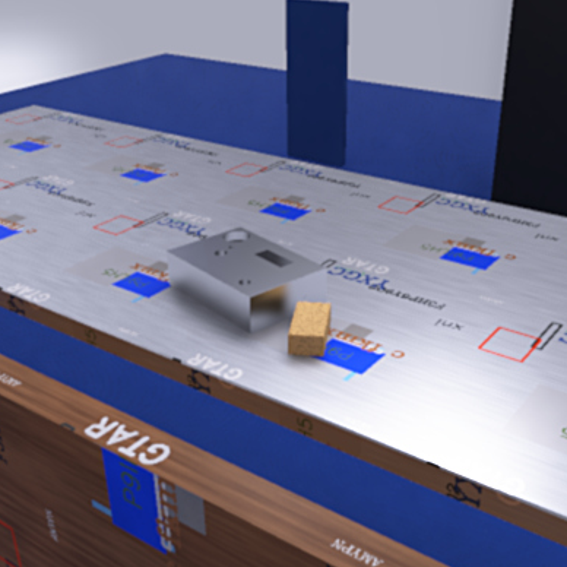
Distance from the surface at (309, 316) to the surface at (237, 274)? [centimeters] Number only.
10.5
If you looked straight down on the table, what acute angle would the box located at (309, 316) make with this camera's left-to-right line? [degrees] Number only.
82
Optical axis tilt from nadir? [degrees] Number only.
64
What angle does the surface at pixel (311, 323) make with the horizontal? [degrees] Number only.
0
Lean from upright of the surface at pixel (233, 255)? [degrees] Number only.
89
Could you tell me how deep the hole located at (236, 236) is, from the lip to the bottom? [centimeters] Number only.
1.2
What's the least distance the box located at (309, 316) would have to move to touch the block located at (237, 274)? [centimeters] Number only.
1.0
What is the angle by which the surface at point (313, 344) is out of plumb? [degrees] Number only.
1
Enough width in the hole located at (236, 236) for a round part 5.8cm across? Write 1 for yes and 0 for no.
0
